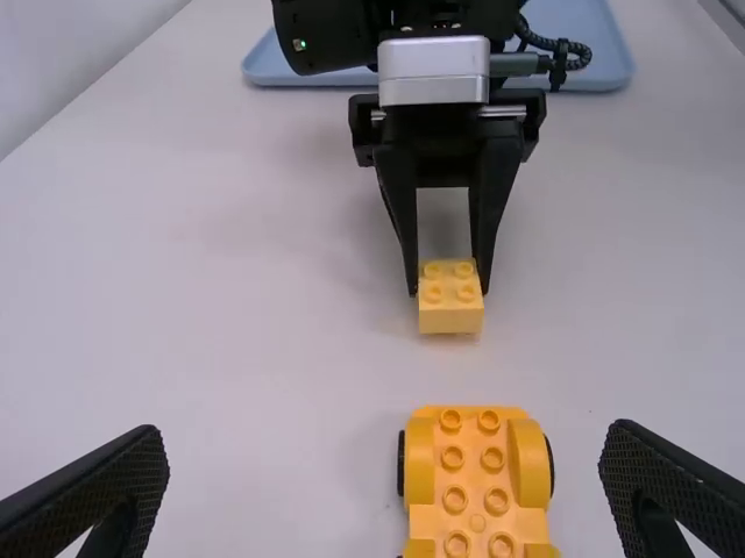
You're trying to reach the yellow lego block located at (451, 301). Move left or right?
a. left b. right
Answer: b. right
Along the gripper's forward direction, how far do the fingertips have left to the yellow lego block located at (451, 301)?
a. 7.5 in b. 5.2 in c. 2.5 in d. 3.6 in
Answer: b. 5.2 in
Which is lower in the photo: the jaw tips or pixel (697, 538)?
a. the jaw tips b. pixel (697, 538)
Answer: b. pixel (697, 538)
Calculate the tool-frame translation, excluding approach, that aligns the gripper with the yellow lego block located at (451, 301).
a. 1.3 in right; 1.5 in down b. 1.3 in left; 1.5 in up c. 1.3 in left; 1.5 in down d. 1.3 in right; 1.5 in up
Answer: a. 1.3 in right; 1.5 in down
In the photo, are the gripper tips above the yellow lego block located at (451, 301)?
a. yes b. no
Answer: b. no
